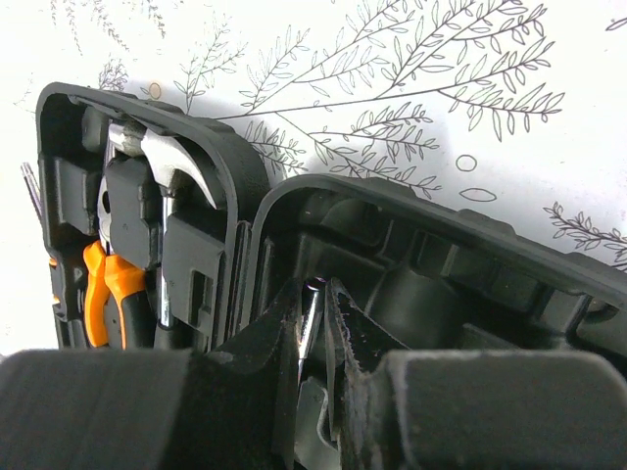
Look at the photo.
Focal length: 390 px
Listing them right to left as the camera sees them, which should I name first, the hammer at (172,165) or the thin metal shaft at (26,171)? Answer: the hammer
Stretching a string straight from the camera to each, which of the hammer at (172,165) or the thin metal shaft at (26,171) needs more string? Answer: the thin metal shaft
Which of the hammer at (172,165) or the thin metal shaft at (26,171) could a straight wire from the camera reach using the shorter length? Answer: the hammer
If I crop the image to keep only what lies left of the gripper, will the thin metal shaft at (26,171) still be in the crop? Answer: yes
